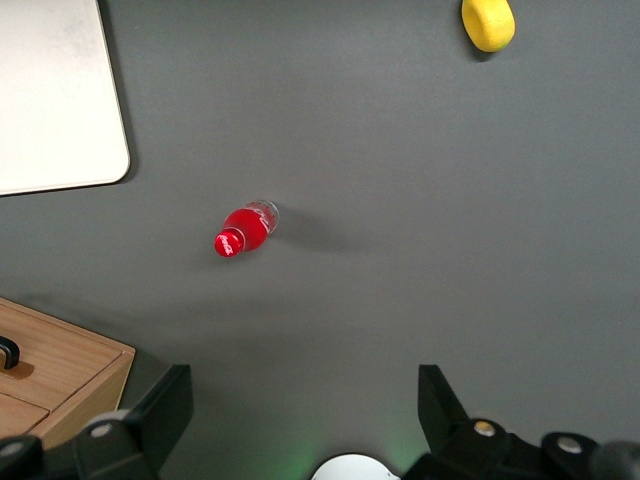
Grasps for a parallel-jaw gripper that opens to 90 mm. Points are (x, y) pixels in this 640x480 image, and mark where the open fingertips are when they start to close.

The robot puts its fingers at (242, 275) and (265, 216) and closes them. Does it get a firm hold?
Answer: No

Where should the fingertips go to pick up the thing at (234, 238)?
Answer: [[219, 220], [250, 256]]

